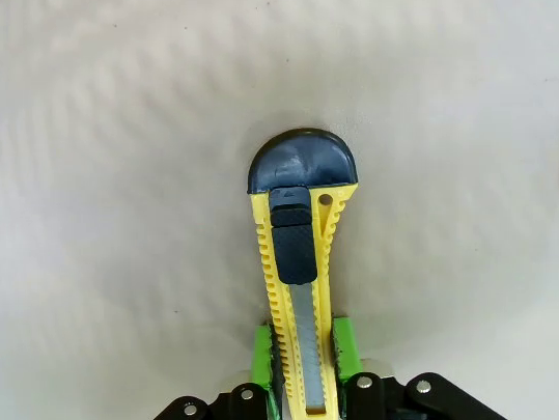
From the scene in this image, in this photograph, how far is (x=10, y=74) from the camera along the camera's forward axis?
0.407ft

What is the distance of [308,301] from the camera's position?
5.02 inches

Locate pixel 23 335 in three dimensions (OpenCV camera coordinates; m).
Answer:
(-0.141, 0.067, 0.164)

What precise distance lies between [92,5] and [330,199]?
11.5 centimetres

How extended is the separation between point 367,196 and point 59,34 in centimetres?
13.7

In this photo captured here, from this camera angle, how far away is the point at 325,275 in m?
0.13

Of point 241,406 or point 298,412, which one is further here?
point 298,412

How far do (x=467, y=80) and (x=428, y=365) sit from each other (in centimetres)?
12.7

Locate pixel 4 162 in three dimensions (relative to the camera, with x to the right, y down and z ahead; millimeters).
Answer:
(-123, -23, 136)

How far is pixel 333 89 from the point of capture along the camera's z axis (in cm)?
12.5

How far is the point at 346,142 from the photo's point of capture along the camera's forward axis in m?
0.13

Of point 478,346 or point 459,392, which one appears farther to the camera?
point 478,346

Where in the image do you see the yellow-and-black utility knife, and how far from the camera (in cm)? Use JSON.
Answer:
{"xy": [300, 296], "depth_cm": 12.7}

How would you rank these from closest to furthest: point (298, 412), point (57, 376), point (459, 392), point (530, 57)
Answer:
point (459, 392) < point (530, 57) < point (298, 412) < point (57, 376)

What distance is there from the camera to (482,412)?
0.259ft

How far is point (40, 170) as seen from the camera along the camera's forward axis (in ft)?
0.45

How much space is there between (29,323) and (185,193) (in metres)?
0.12

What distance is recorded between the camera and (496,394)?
0.17 meters
